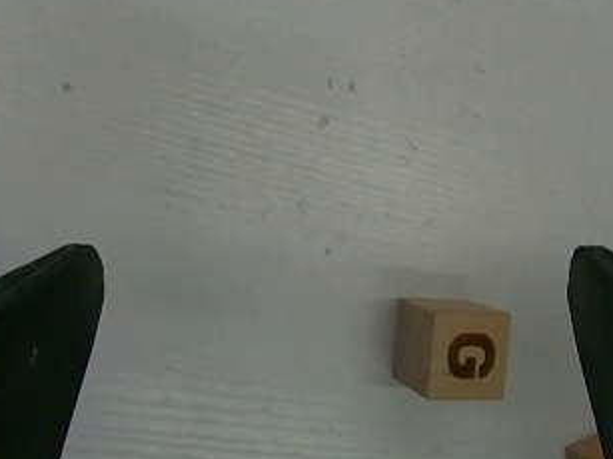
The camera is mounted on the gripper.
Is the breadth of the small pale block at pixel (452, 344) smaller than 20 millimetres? No
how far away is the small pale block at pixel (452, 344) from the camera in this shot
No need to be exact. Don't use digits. Two hundred sixty millimetres
